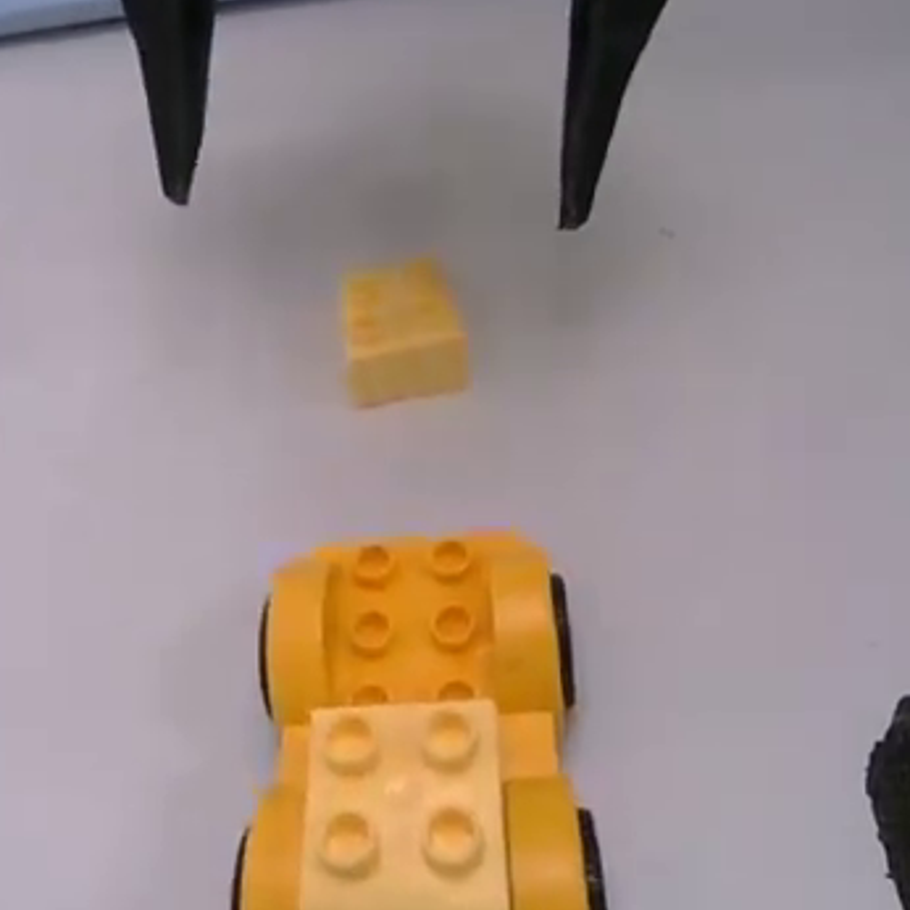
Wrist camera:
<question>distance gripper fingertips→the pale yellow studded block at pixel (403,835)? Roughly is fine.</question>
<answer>around 0.07 meters</answer>
